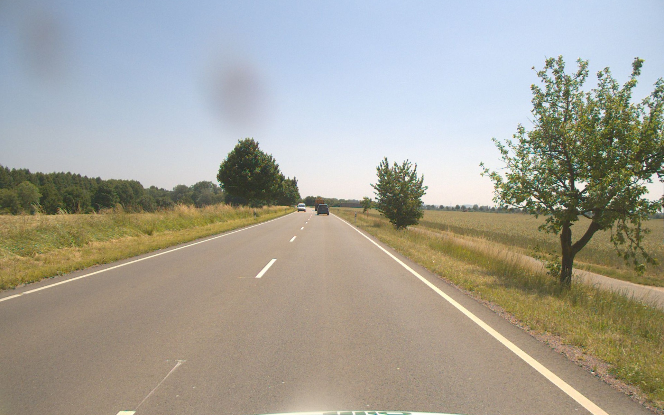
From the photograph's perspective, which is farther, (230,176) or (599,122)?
(230,176)

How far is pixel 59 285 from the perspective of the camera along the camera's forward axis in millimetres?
10520

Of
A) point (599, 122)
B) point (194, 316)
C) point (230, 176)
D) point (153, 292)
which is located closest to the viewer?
point (194, 316)

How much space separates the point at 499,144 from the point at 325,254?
6.19 m

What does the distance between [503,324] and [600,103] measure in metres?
8.19

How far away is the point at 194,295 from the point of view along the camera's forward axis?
9.45 meters

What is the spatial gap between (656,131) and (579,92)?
184 centimetres

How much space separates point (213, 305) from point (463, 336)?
3940mm

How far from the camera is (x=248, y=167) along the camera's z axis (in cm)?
6363

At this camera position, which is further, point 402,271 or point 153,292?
point 402,271

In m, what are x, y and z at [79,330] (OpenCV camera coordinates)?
(-3.18, 1.48, 6.88)

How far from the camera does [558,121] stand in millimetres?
14961

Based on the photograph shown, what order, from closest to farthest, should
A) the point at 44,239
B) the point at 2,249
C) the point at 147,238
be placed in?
the point at 2,249 < the point at 44,239 < the point at 147,238

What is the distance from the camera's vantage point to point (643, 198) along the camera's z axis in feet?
42.4

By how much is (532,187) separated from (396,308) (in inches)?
238

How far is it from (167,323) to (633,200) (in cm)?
1014

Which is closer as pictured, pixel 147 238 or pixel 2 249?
pixel 2 249

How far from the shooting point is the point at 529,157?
1568 centimetres

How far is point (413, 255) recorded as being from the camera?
60.3 feet

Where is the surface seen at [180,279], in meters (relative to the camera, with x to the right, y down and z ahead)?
(-3.26, 1.49, 11.63)

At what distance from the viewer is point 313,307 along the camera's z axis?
8.61 metres

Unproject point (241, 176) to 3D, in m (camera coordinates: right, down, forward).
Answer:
(-10.81, -2.93, 62.63)

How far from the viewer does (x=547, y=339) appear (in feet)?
22.2
